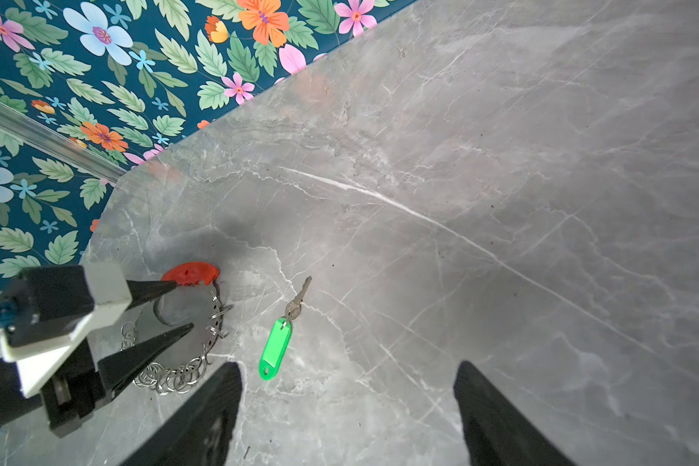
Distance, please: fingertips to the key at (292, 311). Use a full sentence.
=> From the fingertips, the distance to the key at (292, 311) comes to 6.3 inches.
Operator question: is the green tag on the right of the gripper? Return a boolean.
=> false
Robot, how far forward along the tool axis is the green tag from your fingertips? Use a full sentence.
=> To be level with the green tag, the gripper must still advance 4.3 inches.
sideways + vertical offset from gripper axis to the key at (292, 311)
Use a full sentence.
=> The gripper should go 1.8 inches to the left and 3.6 inches down.
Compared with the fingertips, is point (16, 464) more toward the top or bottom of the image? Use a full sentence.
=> Point (16, 464) is nearer the bottom of the image than the fingertips.
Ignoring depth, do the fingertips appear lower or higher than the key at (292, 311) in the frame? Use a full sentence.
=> The fingertips are lower in the frame.
